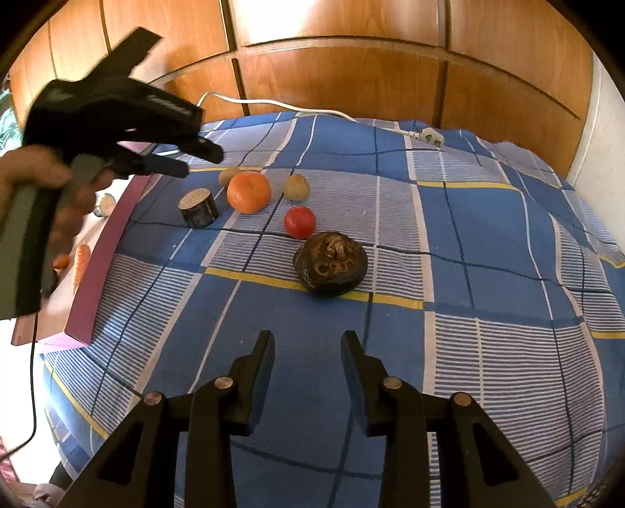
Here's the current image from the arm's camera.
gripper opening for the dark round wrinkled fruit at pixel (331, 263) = 45 millimetres.
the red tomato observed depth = 178 millimetres.
